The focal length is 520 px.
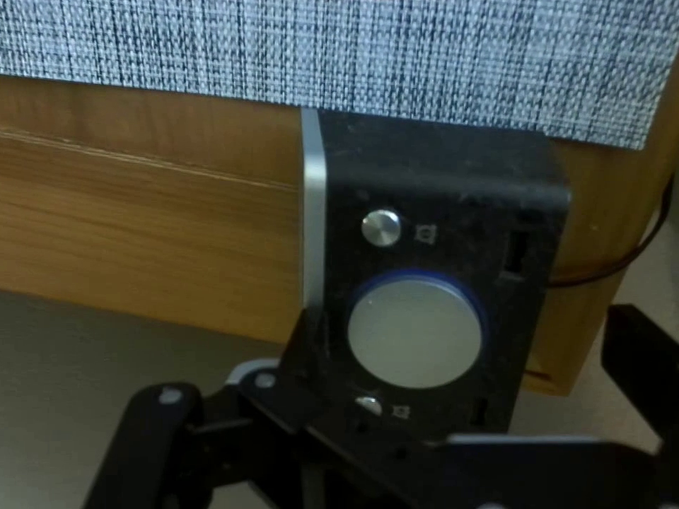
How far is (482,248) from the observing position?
0.13 metres

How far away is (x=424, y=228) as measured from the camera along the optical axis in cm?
13.3

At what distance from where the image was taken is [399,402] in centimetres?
16.0

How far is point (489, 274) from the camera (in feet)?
0.45

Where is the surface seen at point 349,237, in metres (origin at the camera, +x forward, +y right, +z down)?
(0.135, 0.003, -0.005)

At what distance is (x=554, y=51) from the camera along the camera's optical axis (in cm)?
16.3

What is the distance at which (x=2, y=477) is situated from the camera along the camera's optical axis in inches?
16.98

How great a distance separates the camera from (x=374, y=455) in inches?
3.27

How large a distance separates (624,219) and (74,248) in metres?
0.23

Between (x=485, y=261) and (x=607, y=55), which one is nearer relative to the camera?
(x=485, y=261)

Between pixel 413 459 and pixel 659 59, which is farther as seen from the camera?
pixel 659 59

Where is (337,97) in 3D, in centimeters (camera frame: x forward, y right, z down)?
(18.1, 0.0, -5.4)

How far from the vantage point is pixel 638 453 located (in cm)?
8.9

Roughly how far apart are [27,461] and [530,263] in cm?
45.2

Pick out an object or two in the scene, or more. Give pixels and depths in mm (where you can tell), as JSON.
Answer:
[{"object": "thin dark cord", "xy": [620, 268]}, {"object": "clock", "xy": [444, 184], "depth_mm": 130}, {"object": "wooden tabletop", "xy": [126, 212], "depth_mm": 224}]

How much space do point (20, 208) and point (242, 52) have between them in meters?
0.13

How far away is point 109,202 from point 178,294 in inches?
1.95

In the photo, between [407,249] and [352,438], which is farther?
[407,249]
